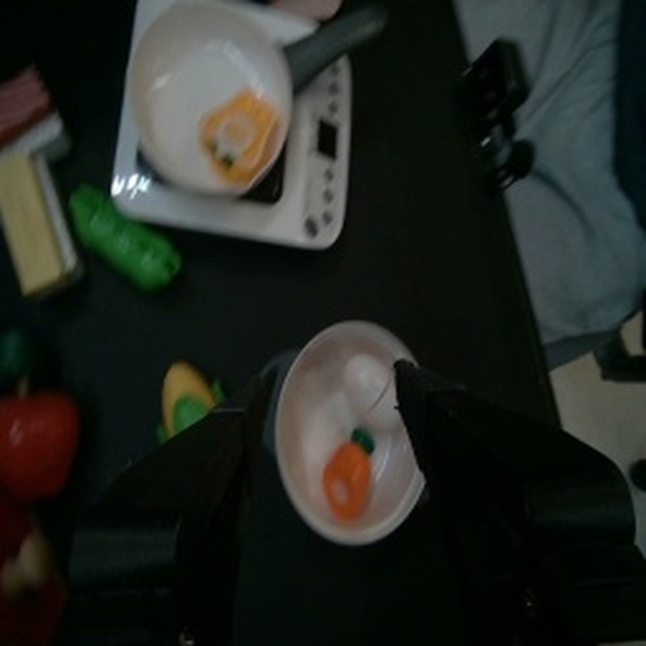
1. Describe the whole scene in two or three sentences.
Seen from above, a dark tabletop holds toy food, including a green cucumber-like piece, a corn cob and red items at the left edge. A light-coloured pan with a yellow-orange piece in it sits on a white toy cooktop at the top, and a pale bowl holding an orange piece and a white rounded one lies between two black gripper fingers. Someone's grey-blue clothing seems to be visible beyond the table's right edge.
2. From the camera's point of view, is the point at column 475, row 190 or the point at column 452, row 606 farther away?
The point at column 475, row 190.
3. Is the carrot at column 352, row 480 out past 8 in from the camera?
Yes.
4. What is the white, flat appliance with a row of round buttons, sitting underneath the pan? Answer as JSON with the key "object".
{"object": "toy cooktop"}
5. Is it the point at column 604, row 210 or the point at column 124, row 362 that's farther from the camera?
The point at column 604, row 210.
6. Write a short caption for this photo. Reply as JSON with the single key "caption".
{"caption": "A robot gripper over a bowl on a dark table scattered with toy food"}
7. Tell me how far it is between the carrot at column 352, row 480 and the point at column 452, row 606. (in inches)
6 in.
